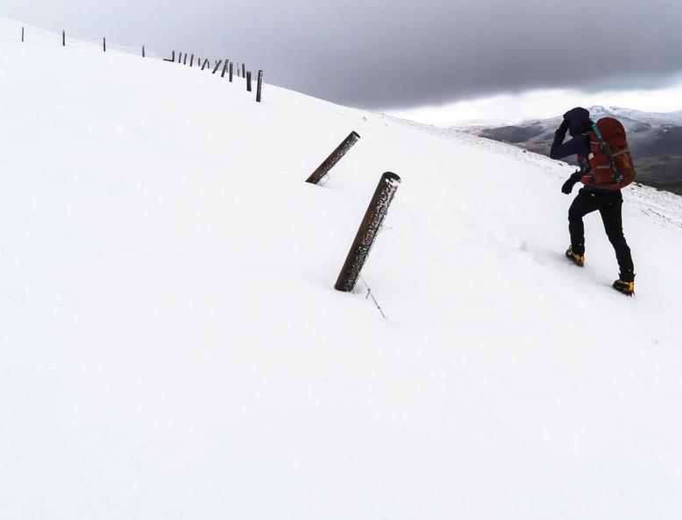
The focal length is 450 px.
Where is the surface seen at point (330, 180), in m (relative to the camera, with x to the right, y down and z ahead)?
(-0.14, -1.32, 7.22)

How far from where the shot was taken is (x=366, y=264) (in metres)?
4.47

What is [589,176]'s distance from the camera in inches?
212

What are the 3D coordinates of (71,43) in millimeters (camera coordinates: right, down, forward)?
(-27883, -22872, 47409)

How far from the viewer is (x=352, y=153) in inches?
404

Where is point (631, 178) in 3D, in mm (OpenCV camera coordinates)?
(3666, -1011, 5149)

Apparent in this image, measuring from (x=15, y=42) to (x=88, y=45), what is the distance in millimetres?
40014

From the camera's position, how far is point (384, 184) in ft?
12.5

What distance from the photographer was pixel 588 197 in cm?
578

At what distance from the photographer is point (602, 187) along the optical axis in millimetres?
5370

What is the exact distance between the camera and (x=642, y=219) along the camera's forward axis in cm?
1318

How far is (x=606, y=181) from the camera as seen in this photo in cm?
532

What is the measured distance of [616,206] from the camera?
548 cm
